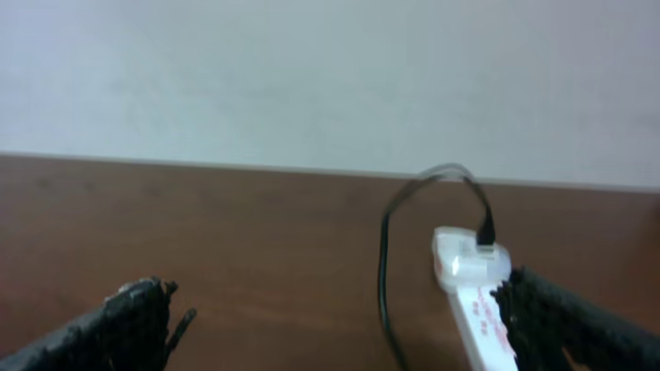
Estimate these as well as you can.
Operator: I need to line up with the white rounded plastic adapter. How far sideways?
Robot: right by 139 millimetres
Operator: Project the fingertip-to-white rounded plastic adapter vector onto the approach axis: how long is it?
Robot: 191 millimetres
